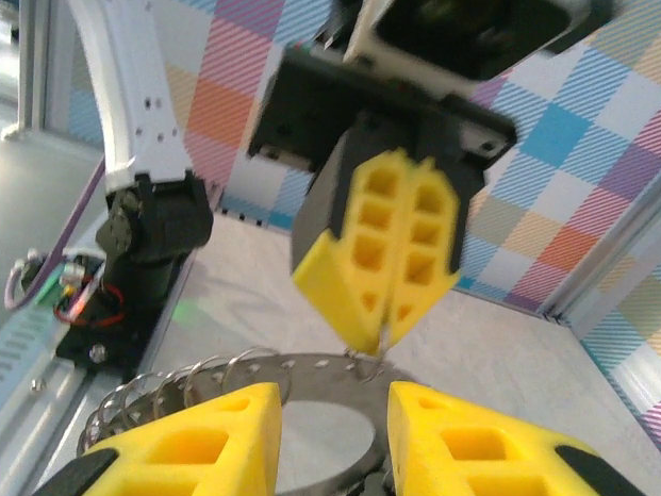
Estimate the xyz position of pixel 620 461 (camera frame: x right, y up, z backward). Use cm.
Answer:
(38.2, -28.2, -55.0)

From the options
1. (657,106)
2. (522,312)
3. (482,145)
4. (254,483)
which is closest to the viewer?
(254,483)

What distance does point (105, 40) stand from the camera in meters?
0.333

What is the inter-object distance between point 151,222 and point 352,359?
27.0 centimetres

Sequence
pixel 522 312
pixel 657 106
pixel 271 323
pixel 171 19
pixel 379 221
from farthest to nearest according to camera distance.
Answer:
pixel 522 312, pixel 657 106, pixel 171 19, pixel 271 323, pixel 379 221

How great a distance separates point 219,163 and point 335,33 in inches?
21.16

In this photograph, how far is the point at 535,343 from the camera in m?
0.715

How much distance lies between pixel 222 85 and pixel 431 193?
56.7 cm

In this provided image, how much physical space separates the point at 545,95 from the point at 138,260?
63.6cm

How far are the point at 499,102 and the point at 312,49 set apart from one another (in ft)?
1.996

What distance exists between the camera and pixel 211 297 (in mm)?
493

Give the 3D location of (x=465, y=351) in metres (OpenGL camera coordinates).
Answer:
(0.197, -0.151, -0.610)

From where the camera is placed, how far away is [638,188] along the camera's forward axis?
0.758 meters

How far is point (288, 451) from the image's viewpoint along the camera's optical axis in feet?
1.228

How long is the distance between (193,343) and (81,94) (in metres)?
0.442

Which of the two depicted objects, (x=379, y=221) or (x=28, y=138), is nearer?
(x=379, y=221)

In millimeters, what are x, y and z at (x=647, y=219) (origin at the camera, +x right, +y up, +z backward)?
(584, 52, -765)

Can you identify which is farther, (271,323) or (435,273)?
(271,323)

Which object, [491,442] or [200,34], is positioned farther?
[200,34]

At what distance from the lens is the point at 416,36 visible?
0.124m

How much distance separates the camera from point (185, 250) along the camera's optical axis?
15.26 inches

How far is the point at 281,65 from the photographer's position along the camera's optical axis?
135 mm

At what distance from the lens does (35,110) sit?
1.991 ft
